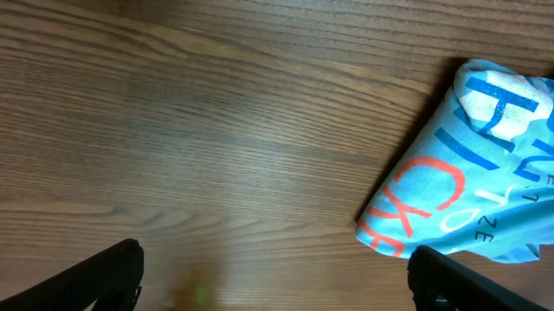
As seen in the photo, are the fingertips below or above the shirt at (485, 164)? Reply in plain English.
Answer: In the photo, the fingertips are below the shirt at (485, 164).
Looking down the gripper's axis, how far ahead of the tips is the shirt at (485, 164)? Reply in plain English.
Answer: Looking down the gripper's axis, the fingertips are behind the shirt at (485, 164) by 13.5 cm.
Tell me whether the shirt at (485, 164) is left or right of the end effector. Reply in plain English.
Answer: Relative to my fingers, the shirt at (485, 164) is on my right.
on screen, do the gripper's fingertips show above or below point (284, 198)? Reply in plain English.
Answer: The gripper's fingertips appear below point (284, 198) in the picture.
